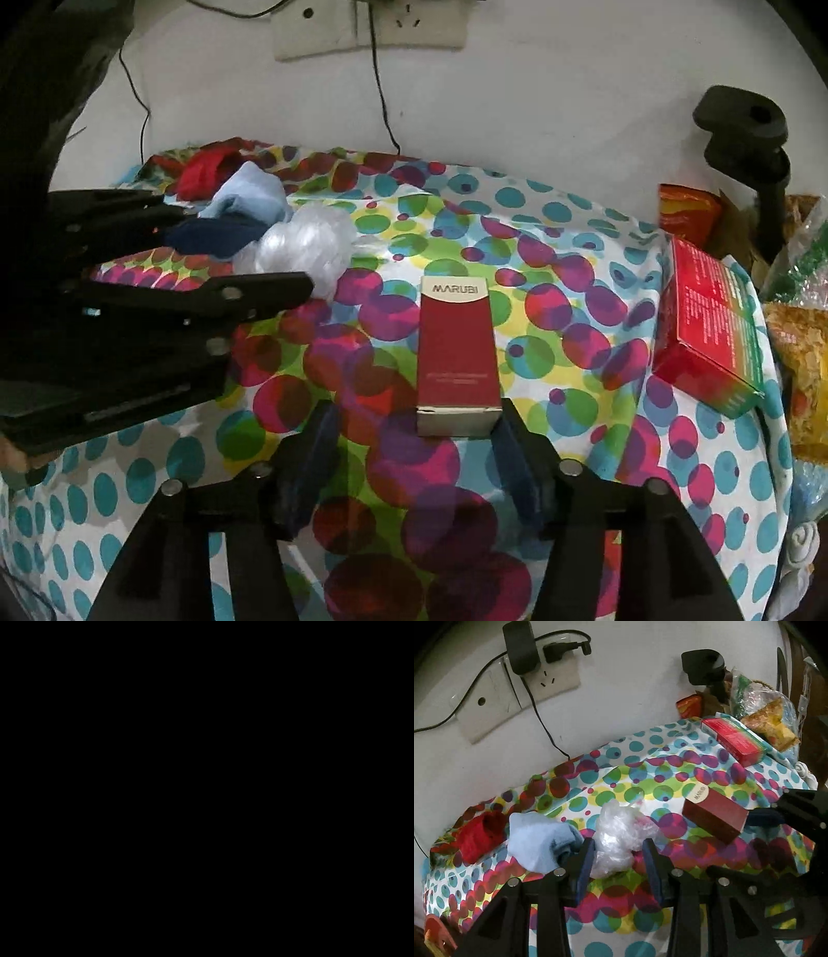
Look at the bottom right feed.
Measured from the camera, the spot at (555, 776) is 216 mm away.
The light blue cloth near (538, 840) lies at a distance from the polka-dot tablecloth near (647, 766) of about 156 mm.
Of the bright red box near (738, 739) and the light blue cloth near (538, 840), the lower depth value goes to the light blue cloth.
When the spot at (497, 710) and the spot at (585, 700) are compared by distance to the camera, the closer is the spot at (497, 710).
